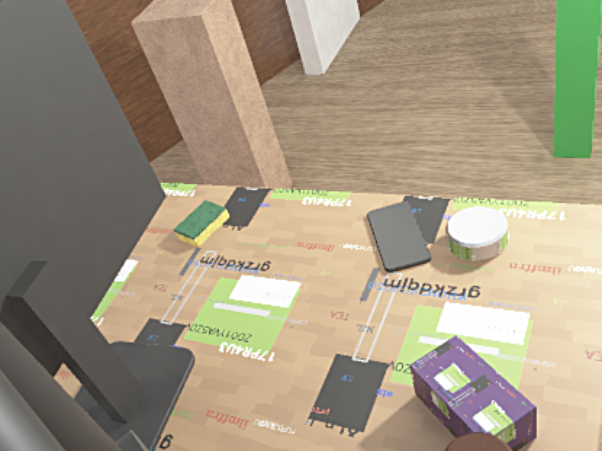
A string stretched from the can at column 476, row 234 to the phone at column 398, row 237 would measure 4.9 inches.
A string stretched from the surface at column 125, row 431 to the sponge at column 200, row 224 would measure 16.0 inches.
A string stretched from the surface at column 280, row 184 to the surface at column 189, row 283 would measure 63.5 inches.
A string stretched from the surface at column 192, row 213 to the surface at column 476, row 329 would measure 21.8 inches.
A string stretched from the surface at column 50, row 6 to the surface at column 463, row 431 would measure 27.1 inches.
